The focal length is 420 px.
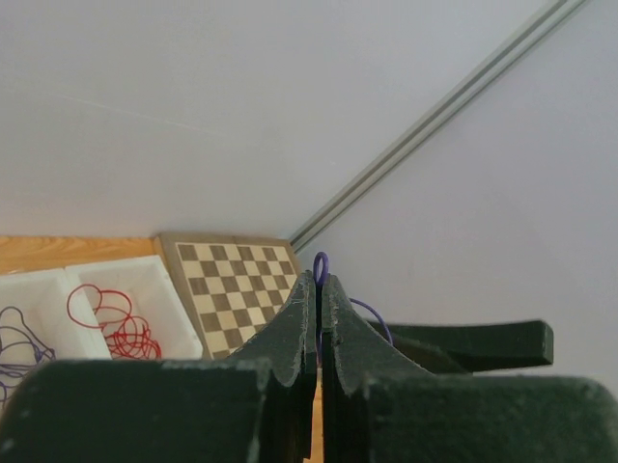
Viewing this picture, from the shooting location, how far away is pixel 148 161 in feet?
1.74

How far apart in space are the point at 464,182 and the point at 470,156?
4.4 centimetres

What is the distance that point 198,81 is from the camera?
46.0 cm

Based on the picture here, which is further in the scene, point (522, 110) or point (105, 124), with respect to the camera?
point (522, 110)

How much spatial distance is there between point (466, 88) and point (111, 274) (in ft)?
1.96

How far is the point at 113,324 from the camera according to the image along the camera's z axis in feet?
1.80

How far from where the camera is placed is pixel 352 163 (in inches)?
29.84

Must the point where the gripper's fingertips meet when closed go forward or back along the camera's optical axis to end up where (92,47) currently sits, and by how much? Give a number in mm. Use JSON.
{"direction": "forward", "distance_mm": 229}

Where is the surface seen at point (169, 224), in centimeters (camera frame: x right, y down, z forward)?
(-22.0, -1.1, 66.8)

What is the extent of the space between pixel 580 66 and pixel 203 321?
2.181 ft

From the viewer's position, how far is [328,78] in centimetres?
54.2

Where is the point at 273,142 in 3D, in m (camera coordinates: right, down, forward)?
(-0.051, -0.129, 0.608)

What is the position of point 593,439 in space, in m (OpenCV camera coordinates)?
(0.021, 0.016, 0.030)

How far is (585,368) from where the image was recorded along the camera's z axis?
1.898ft

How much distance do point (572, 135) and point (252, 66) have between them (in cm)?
46.6

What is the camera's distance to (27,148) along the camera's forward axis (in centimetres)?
43.8

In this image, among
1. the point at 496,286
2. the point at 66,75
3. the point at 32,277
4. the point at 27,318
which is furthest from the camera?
the point at 496,286

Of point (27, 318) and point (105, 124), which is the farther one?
point (27, 318)

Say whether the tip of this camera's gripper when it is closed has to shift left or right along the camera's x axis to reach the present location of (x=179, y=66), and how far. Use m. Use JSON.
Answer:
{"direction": "left", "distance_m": 0.137}

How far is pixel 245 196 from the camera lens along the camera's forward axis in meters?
0.70

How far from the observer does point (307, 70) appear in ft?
1.69

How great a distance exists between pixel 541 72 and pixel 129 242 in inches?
26.73

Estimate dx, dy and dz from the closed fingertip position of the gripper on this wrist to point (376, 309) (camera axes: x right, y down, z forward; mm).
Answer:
(126, 131, 650)

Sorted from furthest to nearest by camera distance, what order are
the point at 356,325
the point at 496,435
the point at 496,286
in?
the point at 496,286 → the point at 356,325 → the point at 496,435

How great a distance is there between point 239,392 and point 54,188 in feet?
1.82

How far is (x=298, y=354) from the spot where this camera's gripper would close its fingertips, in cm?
7.0

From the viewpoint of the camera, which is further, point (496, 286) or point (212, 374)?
point (496, 286)
